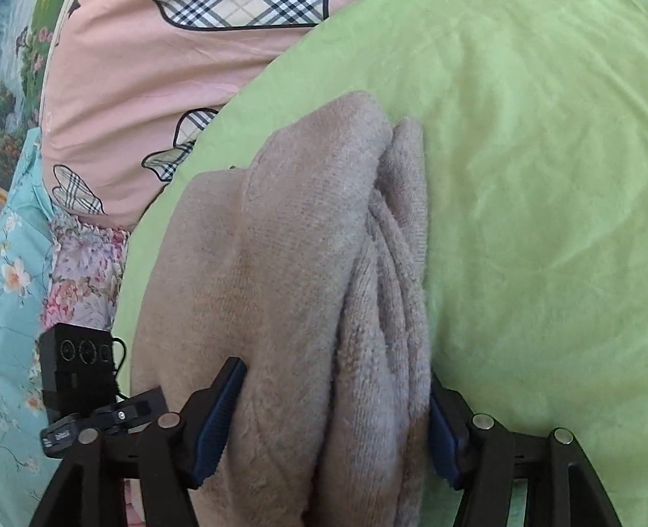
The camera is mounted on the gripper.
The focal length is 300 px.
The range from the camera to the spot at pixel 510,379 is 3.1in.
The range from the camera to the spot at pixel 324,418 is 3.3in.
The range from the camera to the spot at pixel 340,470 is 2.9in.
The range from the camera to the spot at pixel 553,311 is 2.9in.
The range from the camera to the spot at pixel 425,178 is 5.2in.
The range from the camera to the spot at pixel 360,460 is 2.9in.
